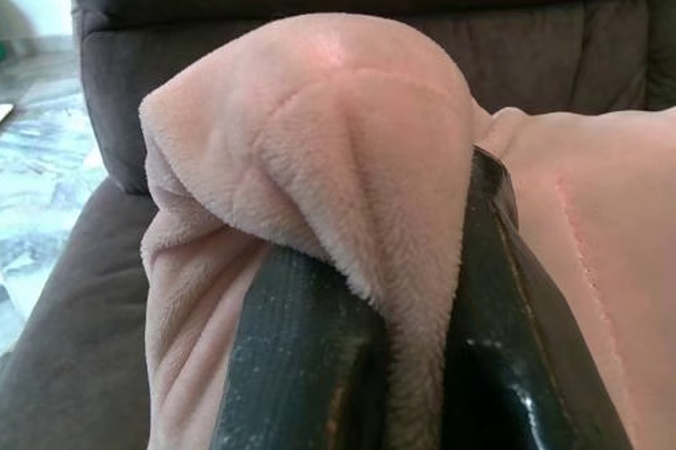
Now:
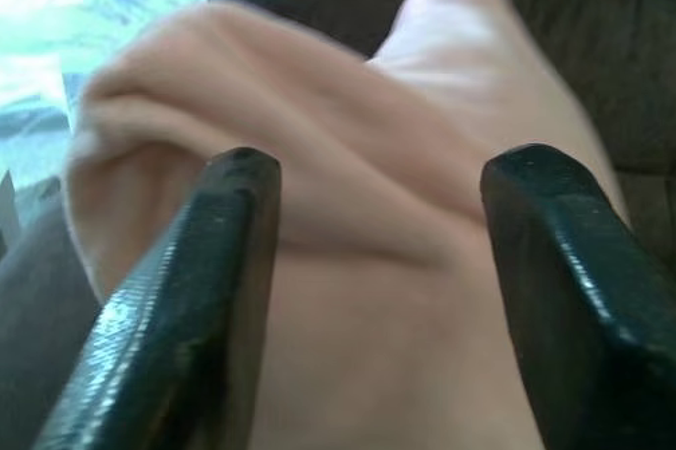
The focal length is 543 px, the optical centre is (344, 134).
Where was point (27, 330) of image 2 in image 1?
out of view
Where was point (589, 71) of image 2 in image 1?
hidden
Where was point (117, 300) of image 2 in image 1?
on the gripper
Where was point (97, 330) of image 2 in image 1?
on the gripper
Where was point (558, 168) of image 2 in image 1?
on the gripper
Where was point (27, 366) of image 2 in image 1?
out of view
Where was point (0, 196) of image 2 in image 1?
out of view
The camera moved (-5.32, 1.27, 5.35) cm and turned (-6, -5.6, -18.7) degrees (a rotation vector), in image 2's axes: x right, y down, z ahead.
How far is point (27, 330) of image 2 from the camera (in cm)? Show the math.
In image 1: out of view, so can't triangulate
Depth by eye: about 30.1 cm
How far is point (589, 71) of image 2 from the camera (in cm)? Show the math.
In image 1: hidden, so can't triangulate
Depth by eye: about 55.8 cm
